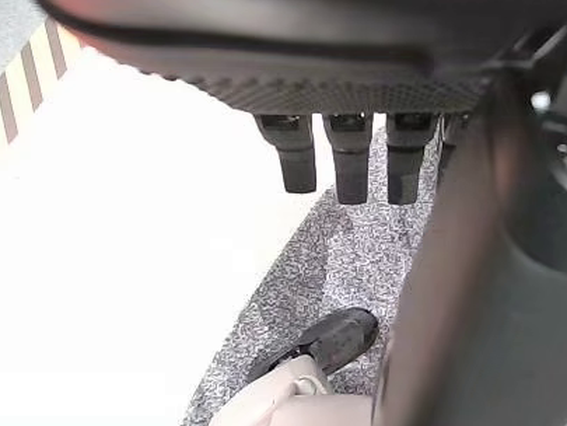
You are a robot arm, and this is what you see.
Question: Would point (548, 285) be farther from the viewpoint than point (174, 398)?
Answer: no

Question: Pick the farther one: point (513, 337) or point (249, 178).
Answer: point (249, 178)

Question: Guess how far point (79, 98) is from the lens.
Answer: roughly 71.6 centimetres

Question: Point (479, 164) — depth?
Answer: roughly 6.7 centimetres

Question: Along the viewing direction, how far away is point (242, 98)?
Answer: roughly 8.6 centimetres

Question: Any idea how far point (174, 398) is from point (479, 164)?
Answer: roughly 61.1 centimetres

